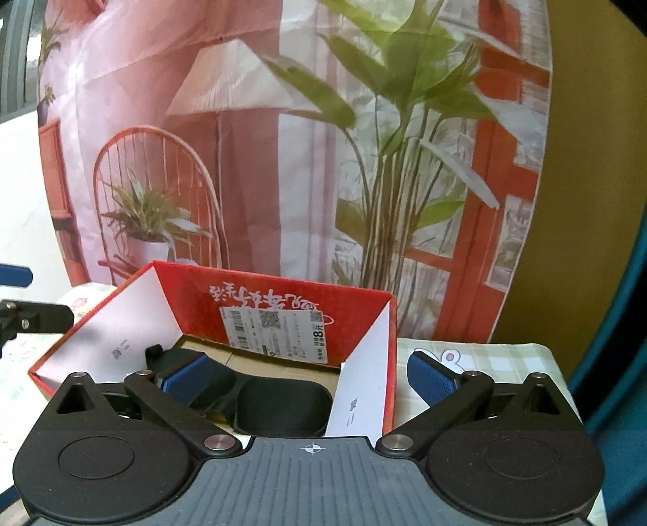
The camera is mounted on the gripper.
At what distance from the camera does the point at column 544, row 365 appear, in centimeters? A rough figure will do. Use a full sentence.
In this image, the depth of the point at column 544, row 365 is roughly 36 cm.
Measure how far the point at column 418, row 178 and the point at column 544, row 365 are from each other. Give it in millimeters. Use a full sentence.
The straight-line distance between the point at column 418, row 178 and the point at column 544, row 365 is 353 mm.
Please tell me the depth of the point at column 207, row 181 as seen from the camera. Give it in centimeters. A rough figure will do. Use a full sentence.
Seen from the camera, the point at column 207, row 181 lies at a depth of 49 cm.
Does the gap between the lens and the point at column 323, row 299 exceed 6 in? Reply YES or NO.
YES
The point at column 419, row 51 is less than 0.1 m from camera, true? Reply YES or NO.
NO
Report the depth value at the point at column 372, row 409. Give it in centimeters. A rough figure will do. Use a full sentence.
From the viewpoint of this photo, the point at column 372, row 409 is 21 cm away.
